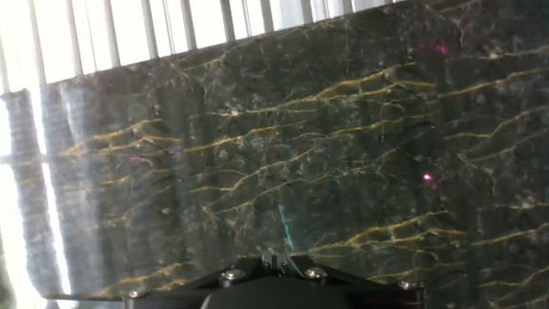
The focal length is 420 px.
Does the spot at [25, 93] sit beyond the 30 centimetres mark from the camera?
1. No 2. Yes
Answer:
2.
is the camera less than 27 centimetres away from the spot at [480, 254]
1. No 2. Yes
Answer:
1.
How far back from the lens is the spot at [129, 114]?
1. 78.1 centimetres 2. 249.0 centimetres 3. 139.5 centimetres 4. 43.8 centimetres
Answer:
4.
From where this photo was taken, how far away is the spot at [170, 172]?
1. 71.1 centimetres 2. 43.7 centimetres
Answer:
2.
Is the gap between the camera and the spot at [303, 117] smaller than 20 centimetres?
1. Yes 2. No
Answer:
2.
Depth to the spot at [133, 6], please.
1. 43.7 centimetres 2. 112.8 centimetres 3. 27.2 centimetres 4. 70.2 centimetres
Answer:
1.
